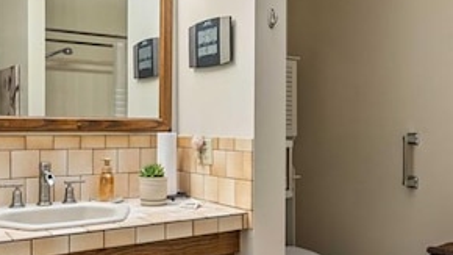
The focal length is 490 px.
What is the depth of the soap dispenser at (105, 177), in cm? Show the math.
Edge pixels: (105, 158), (105, 201)
Physical size ≈ 19.1 cm
Size in the image = 201 − 158 = 43 px
Depth = focal length × physical size ÷ size in the image = 490 × 19.1 ÷ 43 = 217.7 cm
